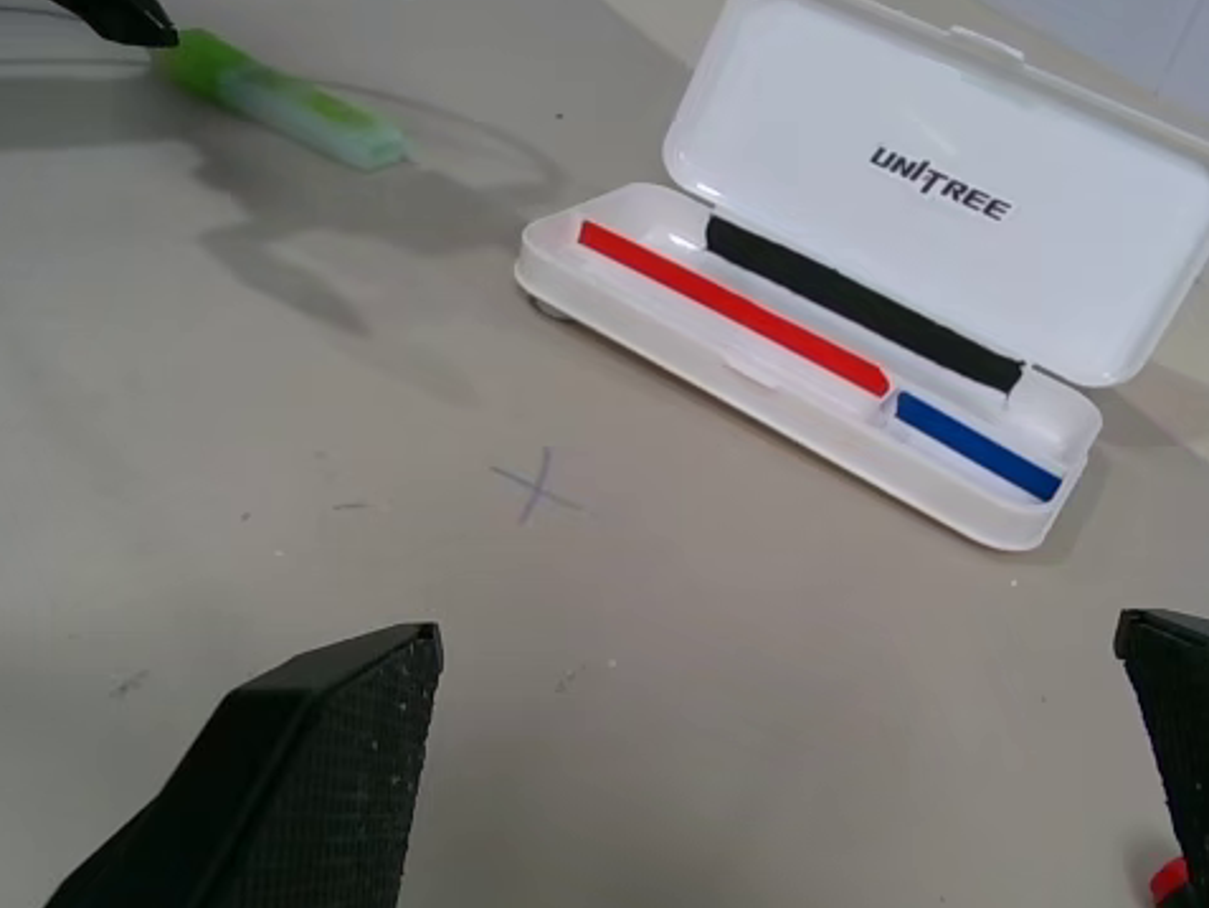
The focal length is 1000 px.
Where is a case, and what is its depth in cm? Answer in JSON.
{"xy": [1035, 214], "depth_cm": 31.8}
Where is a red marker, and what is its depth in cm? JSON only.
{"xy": [736, 308], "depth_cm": 33.2}
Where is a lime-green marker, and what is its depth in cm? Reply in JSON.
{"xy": [206, 67], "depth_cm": 37.0}
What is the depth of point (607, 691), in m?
0.23
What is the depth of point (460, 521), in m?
0.26
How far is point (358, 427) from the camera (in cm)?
27.8
